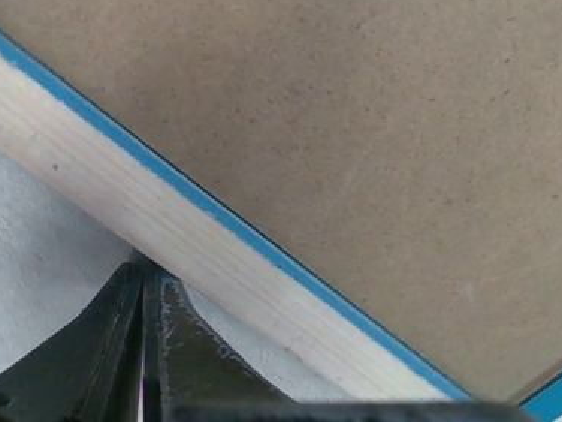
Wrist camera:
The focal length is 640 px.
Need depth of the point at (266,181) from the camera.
5.5 inches.
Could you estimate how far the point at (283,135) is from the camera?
5.3 inches.
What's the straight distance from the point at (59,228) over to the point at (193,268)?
1.2 inches.
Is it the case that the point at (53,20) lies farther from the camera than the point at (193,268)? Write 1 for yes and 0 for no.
0
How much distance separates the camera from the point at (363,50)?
5.1 inches.
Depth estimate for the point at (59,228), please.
5.4 inches.
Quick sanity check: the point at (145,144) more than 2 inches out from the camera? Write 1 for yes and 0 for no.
1
